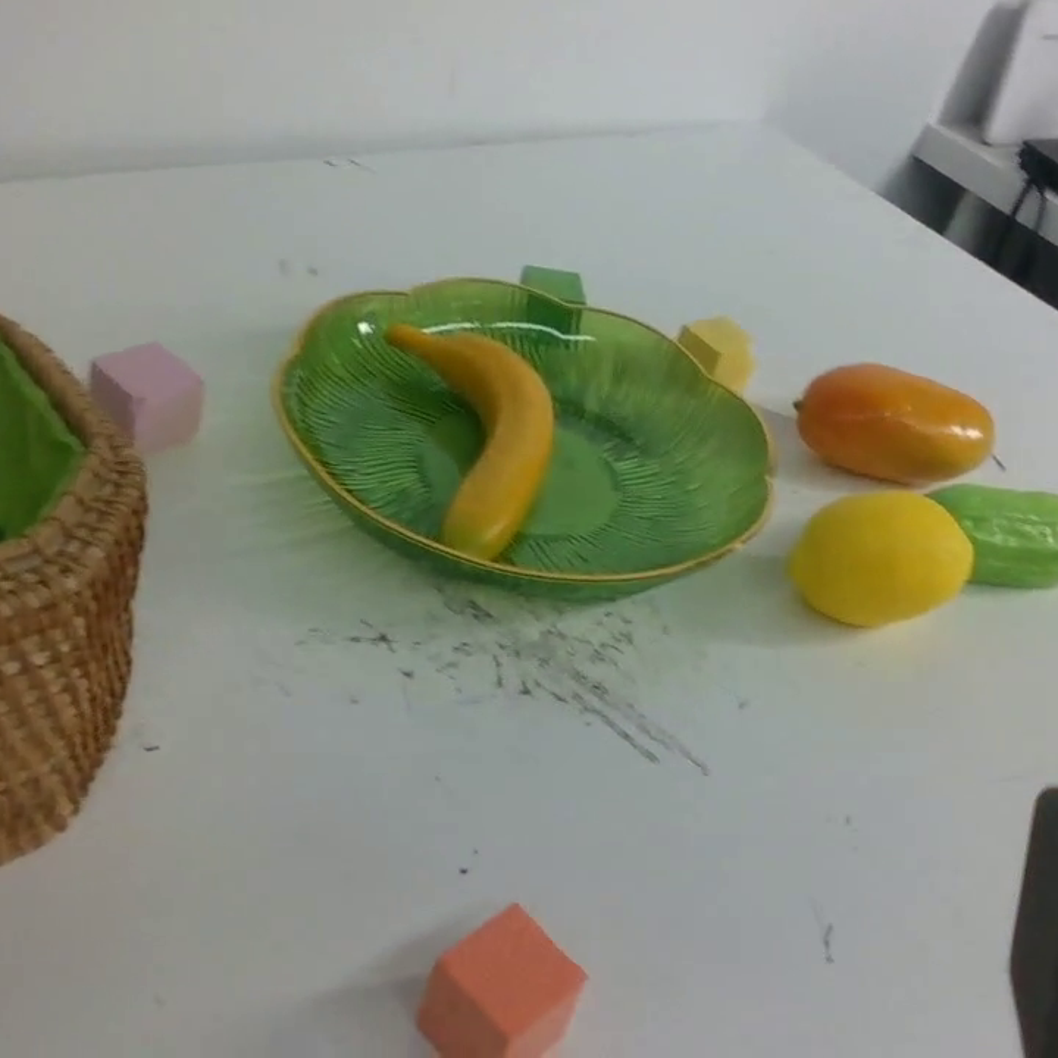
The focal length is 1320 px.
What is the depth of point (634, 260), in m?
0.95
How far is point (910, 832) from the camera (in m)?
0.57
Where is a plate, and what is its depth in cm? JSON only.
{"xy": [654, 490], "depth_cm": 68.8}
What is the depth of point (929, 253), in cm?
113.6
